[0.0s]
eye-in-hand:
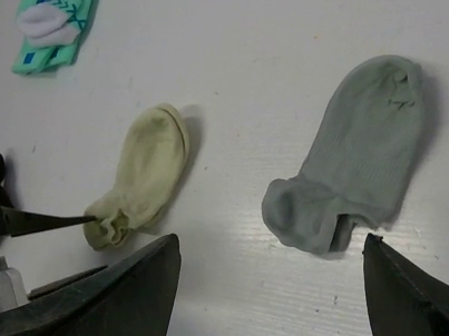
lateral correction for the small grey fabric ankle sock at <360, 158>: Right
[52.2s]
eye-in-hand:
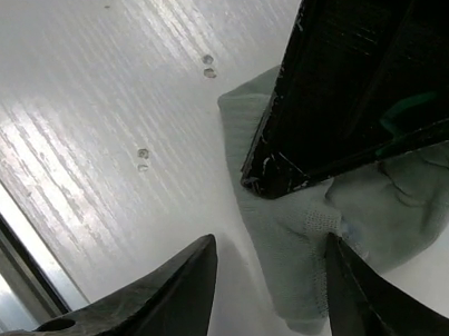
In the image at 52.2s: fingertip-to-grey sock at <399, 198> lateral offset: Right: 4.9 centimetres
